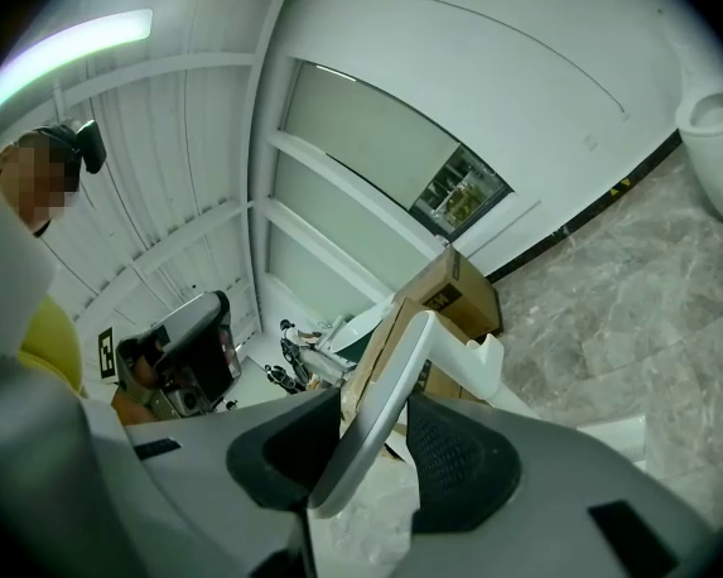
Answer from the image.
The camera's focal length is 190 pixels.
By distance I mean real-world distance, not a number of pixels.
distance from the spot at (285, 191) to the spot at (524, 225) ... 8 feet
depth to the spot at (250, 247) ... 10 feet
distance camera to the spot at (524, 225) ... 3 feet
